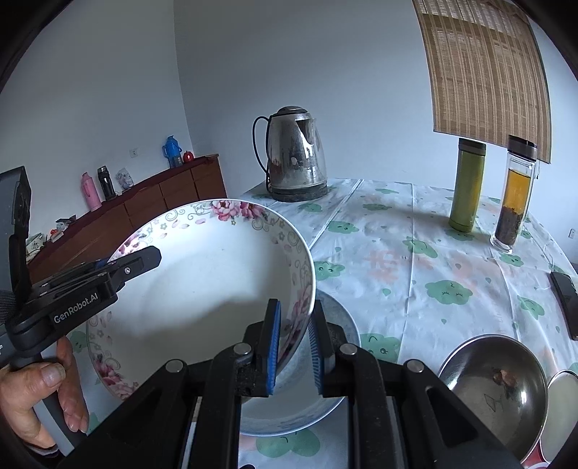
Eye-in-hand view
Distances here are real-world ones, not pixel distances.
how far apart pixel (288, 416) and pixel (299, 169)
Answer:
517 mm
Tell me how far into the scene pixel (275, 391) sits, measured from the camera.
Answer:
171 mm
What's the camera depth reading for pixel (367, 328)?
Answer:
221 mm
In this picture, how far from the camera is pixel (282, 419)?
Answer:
139 mm
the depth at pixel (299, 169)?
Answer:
535 mm
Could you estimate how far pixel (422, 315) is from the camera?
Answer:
219 mm
